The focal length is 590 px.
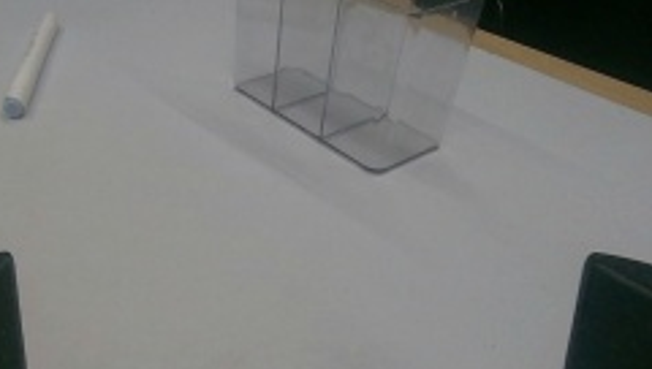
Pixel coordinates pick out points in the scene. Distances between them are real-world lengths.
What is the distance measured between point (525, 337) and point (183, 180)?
17.0 cm

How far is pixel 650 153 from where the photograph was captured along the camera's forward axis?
1.288ft

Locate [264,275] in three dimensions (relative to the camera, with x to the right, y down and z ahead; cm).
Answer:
(-2.6, 3.8, 24.5)

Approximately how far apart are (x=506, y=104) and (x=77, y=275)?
1.007ft

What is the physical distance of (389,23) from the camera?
0.928 ft

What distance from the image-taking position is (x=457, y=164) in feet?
1.137

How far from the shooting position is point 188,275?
0.237 meters

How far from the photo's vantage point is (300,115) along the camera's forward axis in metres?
0.349

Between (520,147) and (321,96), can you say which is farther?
(520,147)

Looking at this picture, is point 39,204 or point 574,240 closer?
point 39,204

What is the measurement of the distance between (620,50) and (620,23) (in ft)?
0.256

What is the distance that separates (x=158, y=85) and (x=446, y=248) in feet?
0.696

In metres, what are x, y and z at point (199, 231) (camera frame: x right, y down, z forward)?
(-0.057, 0.021, 0.262)

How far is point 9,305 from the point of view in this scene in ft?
0.244

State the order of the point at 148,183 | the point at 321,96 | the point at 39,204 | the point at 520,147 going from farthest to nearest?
the point at 520,147
the point at 321,96
the point at 148,183
the point at 39,204

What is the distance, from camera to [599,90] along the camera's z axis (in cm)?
50.4

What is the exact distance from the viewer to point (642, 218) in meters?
0.328

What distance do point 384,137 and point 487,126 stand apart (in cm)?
10.9

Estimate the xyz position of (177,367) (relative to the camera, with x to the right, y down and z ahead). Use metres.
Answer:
(-0.052, 0.065, 0.198)

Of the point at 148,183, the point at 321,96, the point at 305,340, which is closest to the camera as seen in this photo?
the point at 305,340

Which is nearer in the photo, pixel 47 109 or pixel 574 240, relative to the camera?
pixel 574 240

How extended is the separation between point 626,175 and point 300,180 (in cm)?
18.8

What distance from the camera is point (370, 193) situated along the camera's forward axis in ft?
1.014
